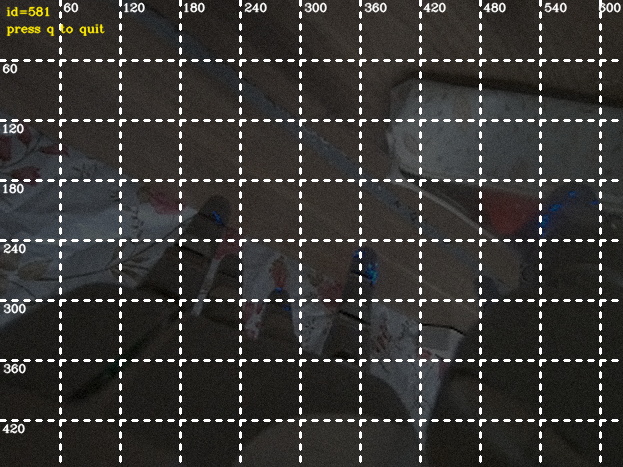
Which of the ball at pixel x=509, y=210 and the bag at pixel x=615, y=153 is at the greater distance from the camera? The ball, it's more distant.
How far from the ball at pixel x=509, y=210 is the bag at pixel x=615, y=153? Looks like 5.3 cm.
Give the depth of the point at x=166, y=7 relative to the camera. Estimated at 20.2 cm.
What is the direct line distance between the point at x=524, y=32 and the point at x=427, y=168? Looks like 7.0 cm.
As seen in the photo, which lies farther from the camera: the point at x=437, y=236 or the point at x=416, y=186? The point at x=437, y=236 sits farther back.
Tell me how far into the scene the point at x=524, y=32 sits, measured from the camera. Estimated at 16.0 cm.
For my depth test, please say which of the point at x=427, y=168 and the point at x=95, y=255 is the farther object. Looks like the point at x=95, y=255.
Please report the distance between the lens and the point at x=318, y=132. The point at x=318, y=132 sits about 26.2 cm away.
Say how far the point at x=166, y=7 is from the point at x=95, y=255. I get 29.6 cm.
